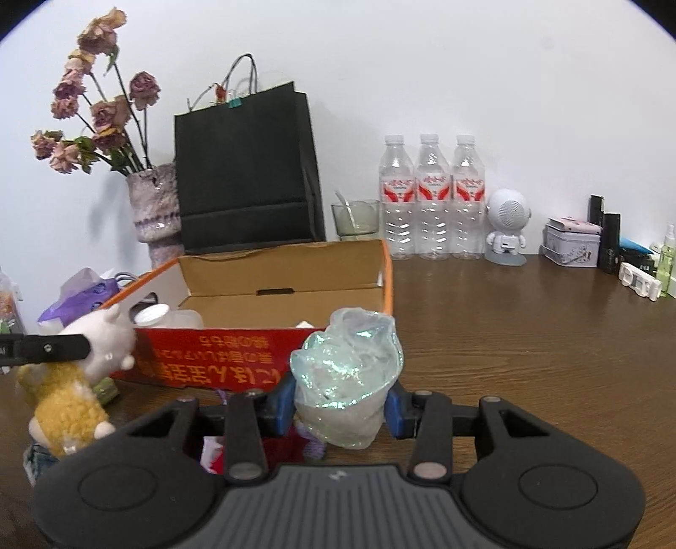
From the plastic bag seen at (346, 368), how far is the cardboard box seen at (252, 296)?
(A) 36.6 centimetres (B) 86.8 centimetres (C) 56.3 centimetres (D) 133.7 centimetres
-> (A) 36.6 centimetres
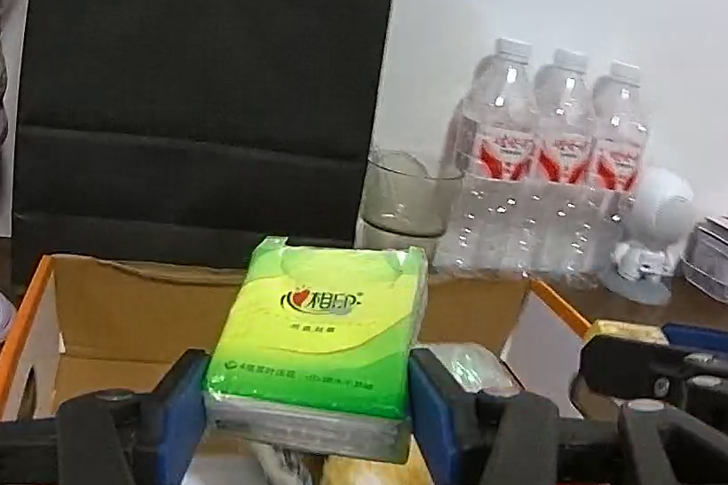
From the black paper bag seen at (203, 40), how far is the green packet seen at (321, 328)?
(A) 32.8 centimetres (B) 15.0 centimetres
-> (A) 32.8 centimetres
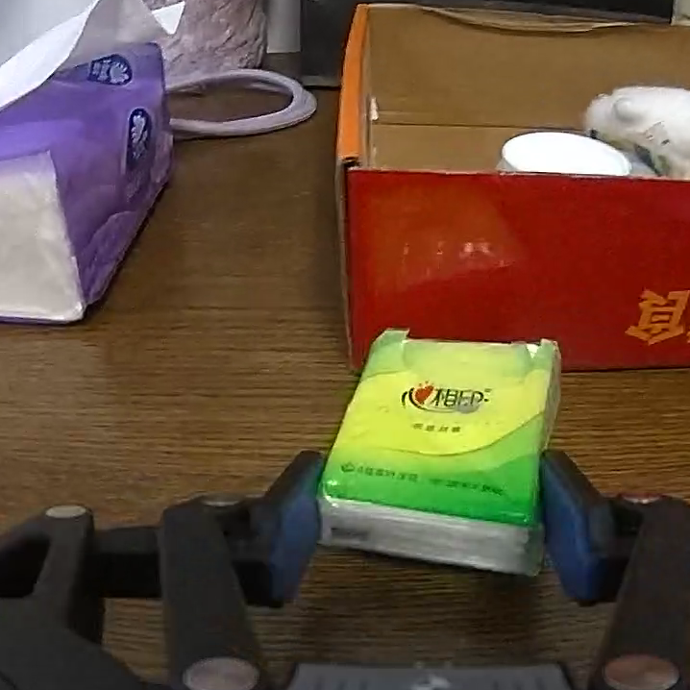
From the red cardboard box seen at (628, 272), how far is the purple tissue pack seen at (8, 203)?
(A) 12.7 centimetres (B) 19.9 centimetres
-> (B) 19.9 centimetres
